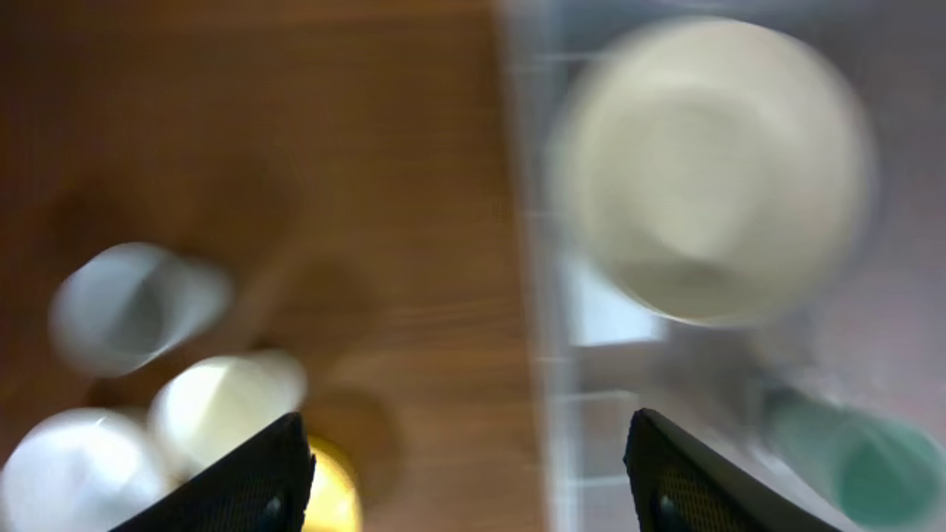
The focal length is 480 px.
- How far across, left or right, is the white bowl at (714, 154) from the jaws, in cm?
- right by 18.7 centimeters
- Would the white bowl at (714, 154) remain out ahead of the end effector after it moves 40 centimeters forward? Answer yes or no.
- no
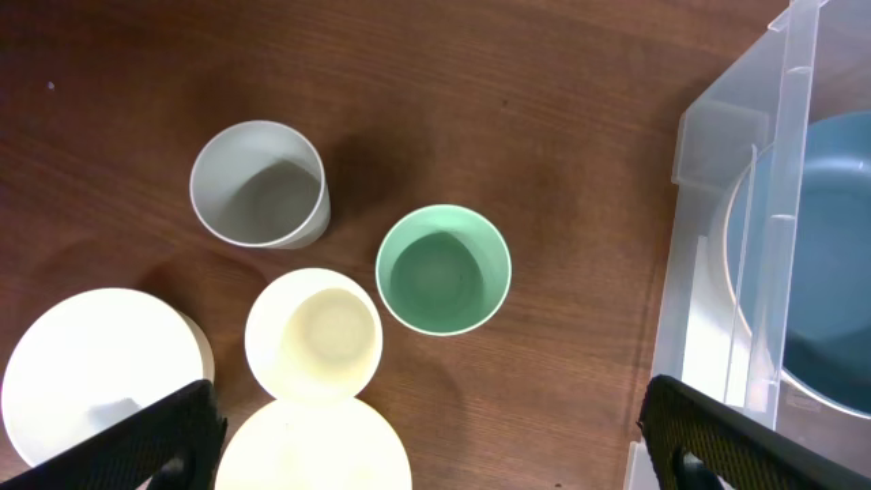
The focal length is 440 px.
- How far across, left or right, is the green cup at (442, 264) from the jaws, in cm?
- right by 0.5 centimeters
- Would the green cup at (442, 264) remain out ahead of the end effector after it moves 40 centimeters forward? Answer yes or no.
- no
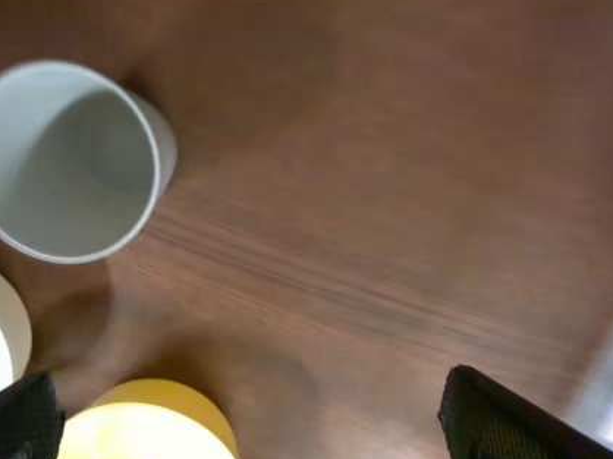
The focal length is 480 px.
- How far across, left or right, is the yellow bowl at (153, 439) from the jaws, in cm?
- left by 6.6 centimeters
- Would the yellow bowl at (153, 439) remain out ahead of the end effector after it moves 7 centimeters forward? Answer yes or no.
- yes
